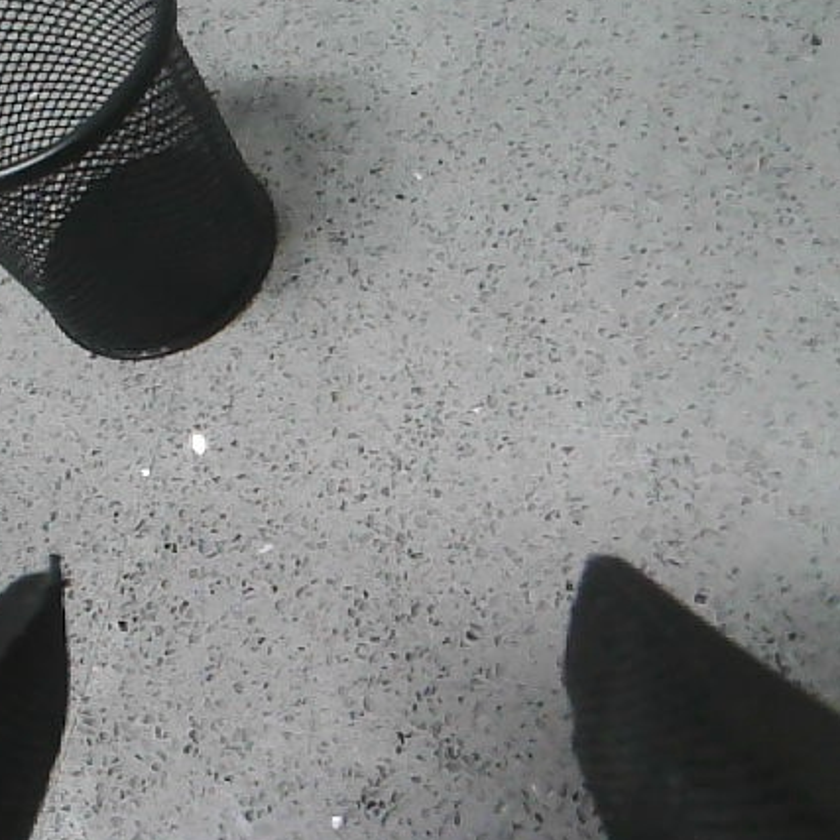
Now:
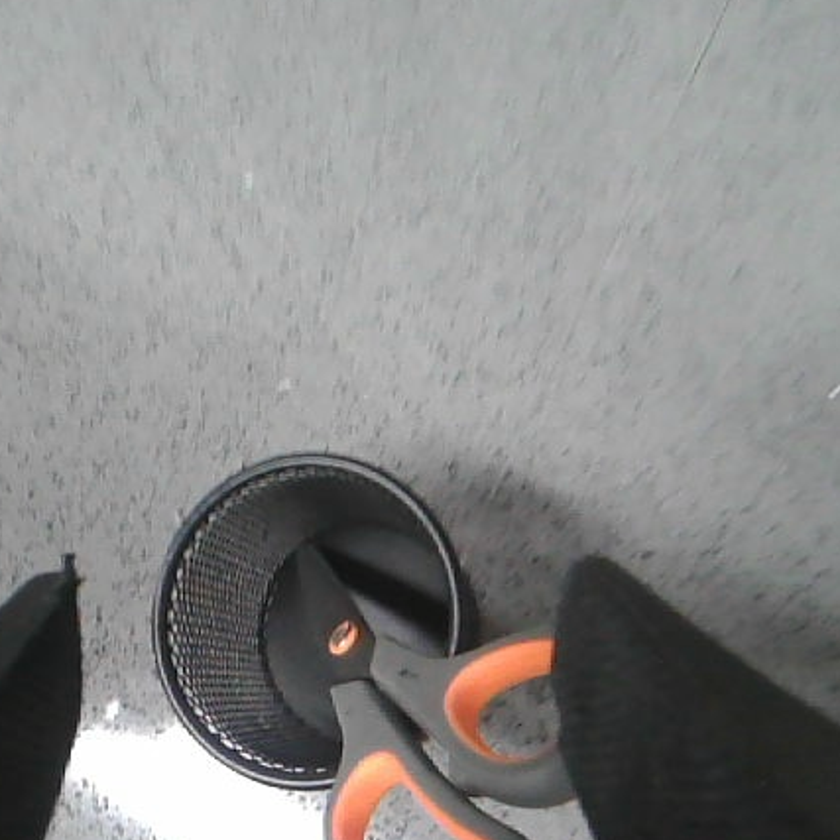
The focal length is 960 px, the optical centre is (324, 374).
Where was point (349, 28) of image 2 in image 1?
out of view
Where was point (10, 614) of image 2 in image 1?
on the gripper
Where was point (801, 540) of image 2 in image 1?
[551, 33]
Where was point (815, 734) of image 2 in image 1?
on the gripper
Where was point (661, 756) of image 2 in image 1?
on the gripper
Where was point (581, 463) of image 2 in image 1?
[334, 53]
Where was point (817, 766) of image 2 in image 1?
on the gripper
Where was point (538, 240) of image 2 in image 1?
out of view
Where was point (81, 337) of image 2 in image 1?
out of view
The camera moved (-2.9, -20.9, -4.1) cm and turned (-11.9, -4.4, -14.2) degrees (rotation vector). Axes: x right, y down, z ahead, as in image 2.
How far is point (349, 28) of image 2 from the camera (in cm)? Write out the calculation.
Match in image 1: out of view, so can't triangulate
Estimated depth ≈ 43.9 cm
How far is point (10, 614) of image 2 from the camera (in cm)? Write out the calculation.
Match in image 1: it moves with the camera, so can't triangulate
Estimated depth ≈ 10.1 cm
